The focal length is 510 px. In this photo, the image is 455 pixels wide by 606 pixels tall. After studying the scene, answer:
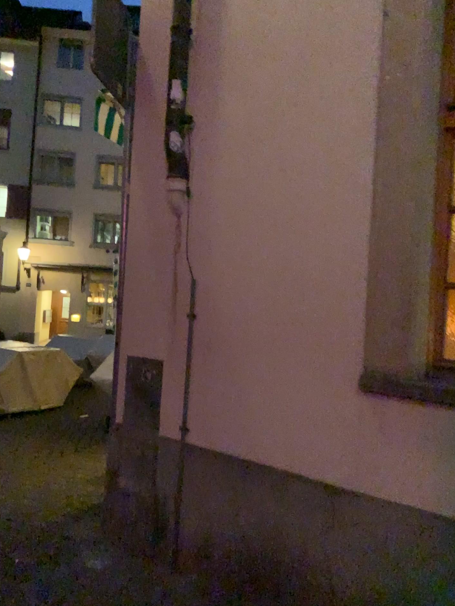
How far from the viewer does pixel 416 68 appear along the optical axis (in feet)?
6.83

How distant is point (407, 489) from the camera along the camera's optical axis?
1.96 metres

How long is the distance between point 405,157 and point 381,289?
1.80 feet

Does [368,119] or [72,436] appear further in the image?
[72,436]

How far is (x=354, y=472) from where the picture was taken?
6.90 feet

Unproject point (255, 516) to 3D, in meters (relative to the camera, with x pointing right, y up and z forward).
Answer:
(0.13, -0.98, 2.37)

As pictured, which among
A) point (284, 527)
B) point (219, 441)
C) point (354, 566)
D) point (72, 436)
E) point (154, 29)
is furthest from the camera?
point (72, 436)

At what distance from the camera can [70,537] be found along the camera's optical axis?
300 centimetres

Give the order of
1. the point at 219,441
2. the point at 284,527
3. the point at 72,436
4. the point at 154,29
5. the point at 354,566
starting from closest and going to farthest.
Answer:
the point at 354,566
the point at 284,527
the point at 219,441
the point at 154,29
the point at 72,436

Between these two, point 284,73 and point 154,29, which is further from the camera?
point 154,29

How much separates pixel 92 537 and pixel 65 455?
170 cm

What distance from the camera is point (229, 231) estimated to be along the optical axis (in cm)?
256

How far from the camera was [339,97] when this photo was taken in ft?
7.28

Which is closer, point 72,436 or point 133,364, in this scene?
point 133,364

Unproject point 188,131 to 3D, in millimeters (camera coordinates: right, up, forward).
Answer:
(-212, 934, 2760)

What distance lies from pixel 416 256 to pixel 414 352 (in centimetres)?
39

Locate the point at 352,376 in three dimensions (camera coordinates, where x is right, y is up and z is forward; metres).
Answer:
(0.52, -0.31, 2.14)

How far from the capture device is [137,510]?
2853 mm

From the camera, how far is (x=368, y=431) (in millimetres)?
2080

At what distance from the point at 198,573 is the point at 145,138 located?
2.34 m

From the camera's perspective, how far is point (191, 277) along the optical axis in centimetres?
271

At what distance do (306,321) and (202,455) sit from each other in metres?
0.89

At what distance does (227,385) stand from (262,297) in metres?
0.48
